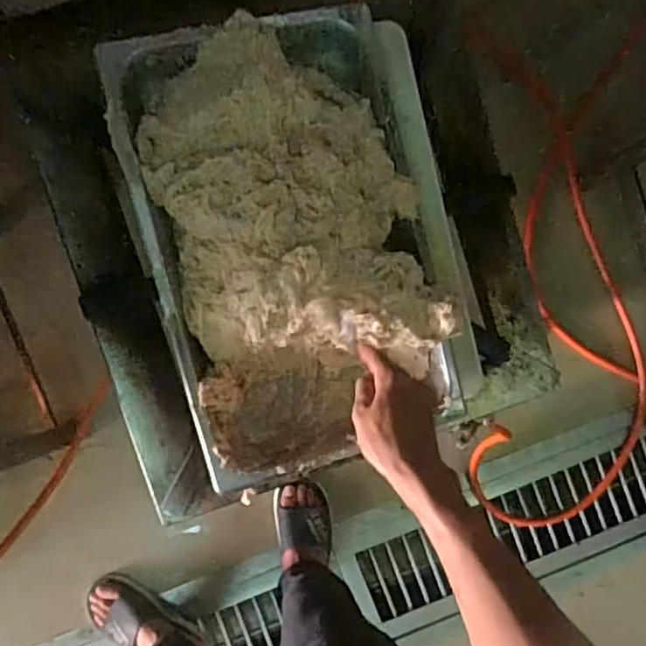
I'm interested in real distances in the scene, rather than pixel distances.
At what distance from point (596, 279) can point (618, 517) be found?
0.620 meters

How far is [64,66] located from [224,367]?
65.1cm

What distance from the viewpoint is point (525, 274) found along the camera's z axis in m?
0.943

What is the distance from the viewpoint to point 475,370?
2.943ft

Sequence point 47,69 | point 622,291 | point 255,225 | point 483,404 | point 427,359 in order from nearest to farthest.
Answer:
point 255,225 → point 427,359 → point 483,404 → point 47,69 → point 622,291

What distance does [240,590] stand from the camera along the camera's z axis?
1.426m

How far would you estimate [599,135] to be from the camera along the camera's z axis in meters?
1.517

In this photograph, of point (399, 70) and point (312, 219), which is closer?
point (312, 219)

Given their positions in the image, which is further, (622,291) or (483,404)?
(622,291)

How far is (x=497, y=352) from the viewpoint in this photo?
0.935 metres

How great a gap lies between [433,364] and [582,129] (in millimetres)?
1002

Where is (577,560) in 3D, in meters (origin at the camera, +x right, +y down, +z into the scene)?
(0.622, 0.581, 1.474)

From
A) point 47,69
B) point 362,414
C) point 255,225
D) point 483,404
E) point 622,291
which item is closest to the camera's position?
point 362,414

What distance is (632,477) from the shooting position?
152.8 centimetres

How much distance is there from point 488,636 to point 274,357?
1.490ft

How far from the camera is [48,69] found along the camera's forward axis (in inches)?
42.87

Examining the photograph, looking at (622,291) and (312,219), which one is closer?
(312,219)

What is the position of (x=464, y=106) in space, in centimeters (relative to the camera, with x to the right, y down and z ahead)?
(21.9, -33.2, 99.7)

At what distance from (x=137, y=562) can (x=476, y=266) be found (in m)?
0.972

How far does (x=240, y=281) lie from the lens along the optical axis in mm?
726

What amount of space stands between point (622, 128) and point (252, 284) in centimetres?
114.0

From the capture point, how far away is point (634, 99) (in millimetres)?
1424

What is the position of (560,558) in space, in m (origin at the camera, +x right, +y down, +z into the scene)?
(0.590, 0.583, 1.499)
